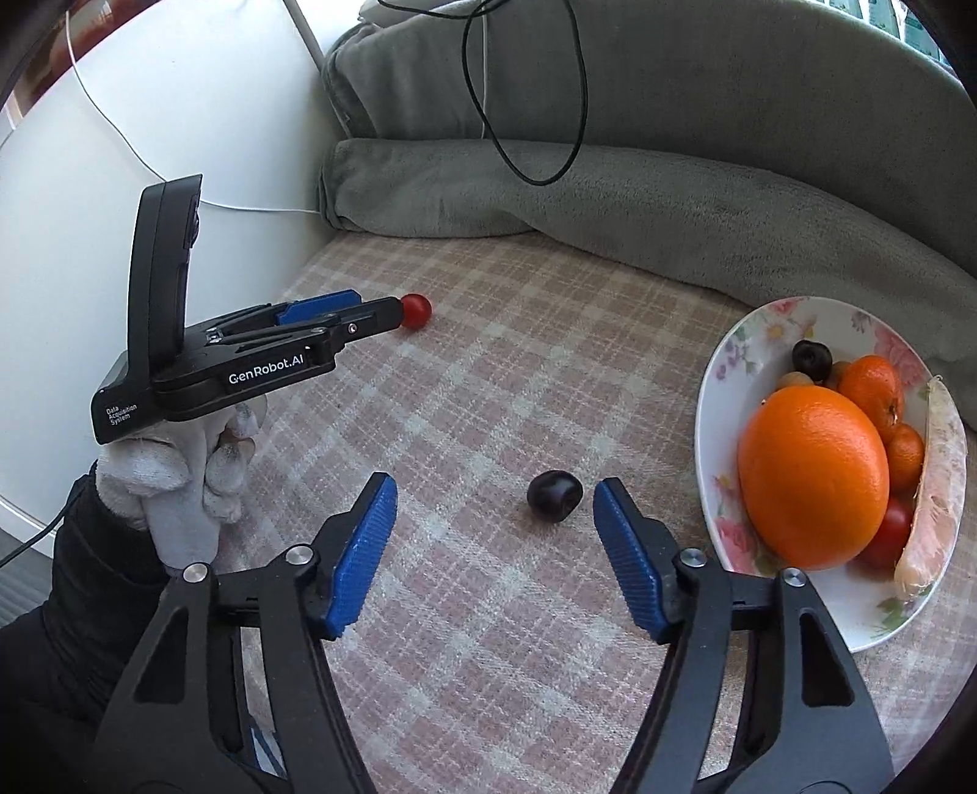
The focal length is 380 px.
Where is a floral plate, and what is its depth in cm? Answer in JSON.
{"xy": [721, 379], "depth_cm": 14.8}
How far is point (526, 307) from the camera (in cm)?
24.3
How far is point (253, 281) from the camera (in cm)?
34.8
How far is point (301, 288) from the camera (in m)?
0.349
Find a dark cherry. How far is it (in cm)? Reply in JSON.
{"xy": [553, 495], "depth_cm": 15.5}
